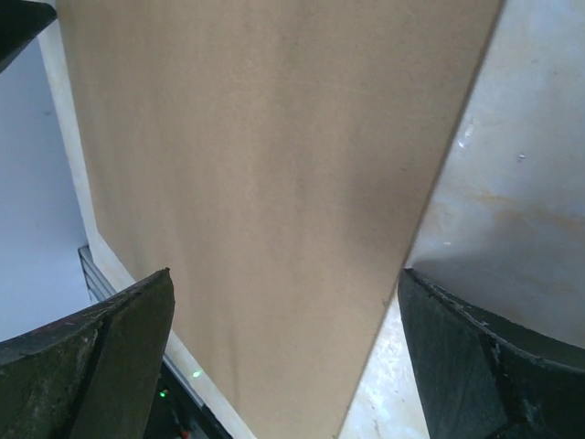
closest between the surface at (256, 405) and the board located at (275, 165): The board located at (275, 165).
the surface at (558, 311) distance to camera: 11 cm.
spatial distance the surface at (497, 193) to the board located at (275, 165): 10 cm.
